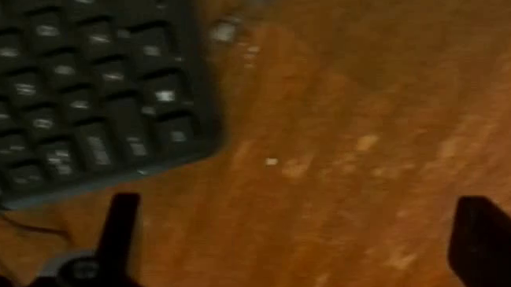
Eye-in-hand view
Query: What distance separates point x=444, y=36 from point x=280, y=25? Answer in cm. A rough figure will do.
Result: 8 centimetres
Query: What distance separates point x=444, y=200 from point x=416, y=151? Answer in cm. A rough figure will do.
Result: 5 centimetres
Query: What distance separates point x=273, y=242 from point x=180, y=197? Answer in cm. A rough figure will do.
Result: 7 centimetres
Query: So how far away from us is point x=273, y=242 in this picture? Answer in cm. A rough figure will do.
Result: 36 centimetres
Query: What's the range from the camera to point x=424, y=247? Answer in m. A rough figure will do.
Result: 0.39 metres
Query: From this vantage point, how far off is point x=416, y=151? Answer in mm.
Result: 332 millimetres
